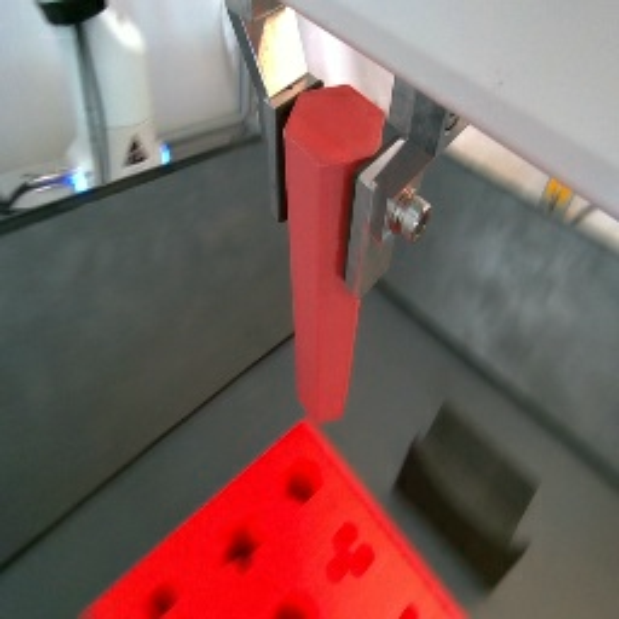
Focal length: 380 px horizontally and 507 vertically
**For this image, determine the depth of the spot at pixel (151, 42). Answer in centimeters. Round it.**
~87 cm

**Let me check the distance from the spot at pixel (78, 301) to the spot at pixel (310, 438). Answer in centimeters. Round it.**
~26 cm

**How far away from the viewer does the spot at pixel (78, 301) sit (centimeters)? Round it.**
~38 cm

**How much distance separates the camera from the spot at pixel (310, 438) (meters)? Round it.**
~0.40 m

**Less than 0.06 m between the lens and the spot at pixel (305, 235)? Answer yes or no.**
no

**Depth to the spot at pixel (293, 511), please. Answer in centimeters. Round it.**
~35 cm

